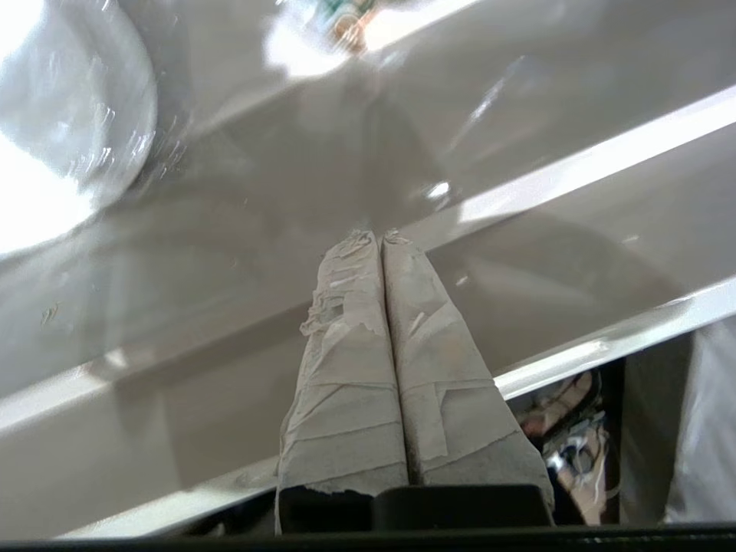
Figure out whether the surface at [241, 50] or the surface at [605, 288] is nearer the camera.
The surface at [605, 288].
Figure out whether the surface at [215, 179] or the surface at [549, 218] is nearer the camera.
The surface at [549, 218].
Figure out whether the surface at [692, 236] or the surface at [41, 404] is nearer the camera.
The surface at [692, 236].
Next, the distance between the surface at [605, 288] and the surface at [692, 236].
1.2 inches.
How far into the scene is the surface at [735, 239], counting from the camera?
5.7 inches.
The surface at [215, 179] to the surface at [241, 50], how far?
2.8 inches.
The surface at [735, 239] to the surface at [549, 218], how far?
2.0 inches.
